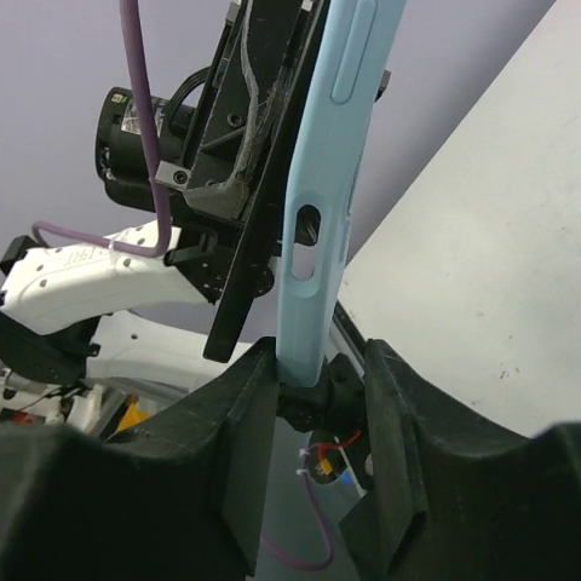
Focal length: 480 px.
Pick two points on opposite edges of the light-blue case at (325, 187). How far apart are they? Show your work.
Physical size: about 1.5 cm
Edge pixels: (289, 179), (351, 193)
Apparent size = sqrt((351 - 289)^2 + (193 - 179)^2) = 64 px
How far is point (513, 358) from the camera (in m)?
0.50
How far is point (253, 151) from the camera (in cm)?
18.5
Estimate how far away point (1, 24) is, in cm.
54.3
